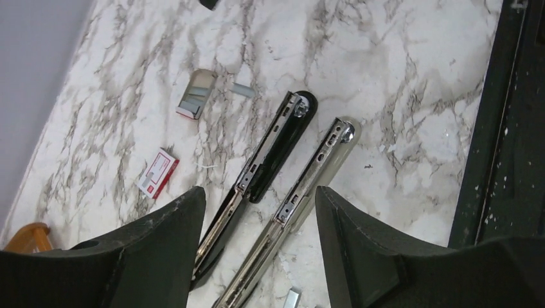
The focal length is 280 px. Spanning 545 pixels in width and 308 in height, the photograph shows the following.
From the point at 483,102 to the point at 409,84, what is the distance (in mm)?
76

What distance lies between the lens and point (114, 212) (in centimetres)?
43.8

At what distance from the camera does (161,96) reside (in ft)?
1.490

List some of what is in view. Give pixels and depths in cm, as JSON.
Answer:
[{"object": "stapler", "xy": [283, 146], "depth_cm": 34.4}]

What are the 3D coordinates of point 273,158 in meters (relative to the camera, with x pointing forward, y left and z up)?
(0.343, 0.002, -0.001)

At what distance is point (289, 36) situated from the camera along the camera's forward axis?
1.282 feet

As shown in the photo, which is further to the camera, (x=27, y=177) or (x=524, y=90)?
(x=27, y=177)

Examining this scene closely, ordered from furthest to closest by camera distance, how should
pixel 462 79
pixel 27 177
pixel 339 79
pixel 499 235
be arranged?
pixel 27 177 > pixel 339 79 > pixel 462 79 > pixel 499 235

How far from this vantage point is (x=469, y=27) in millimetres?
310

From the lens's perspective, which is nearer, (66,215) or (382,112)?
(382,112)

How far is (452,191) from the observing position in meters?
0.283

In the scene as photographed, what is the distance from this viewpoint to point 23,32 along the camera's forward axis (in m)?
0.498

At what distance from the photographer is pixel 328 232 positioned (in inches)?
4.50

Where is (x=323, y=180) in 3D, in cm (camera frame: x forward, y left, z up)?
(32.3, -5.5, -2.6)

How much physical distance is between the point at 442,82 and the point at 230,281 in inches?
13.52

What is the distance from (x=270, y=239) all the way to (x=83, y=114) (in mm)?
443

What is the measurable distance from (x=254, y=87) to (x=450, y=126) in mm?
248

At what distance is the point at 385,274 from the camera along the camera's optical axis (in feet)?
0.196
